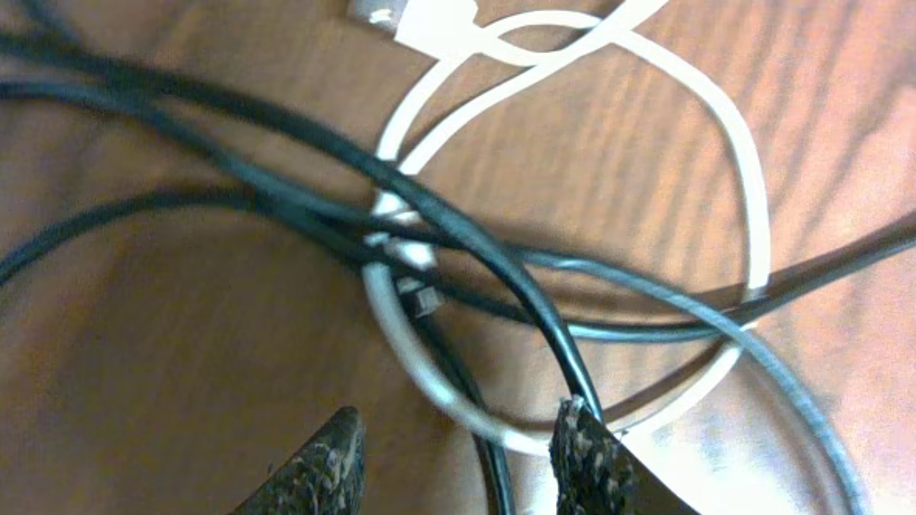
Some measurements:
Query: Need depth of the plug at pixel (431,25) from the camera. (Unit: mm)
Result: roughly 136 mm
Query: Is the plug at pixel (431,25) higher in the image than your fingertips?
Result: yes
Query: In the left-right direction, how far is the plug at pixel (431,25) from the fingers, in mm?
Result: left: 5 mm
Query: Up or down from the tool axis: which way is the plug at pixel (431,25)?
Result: up
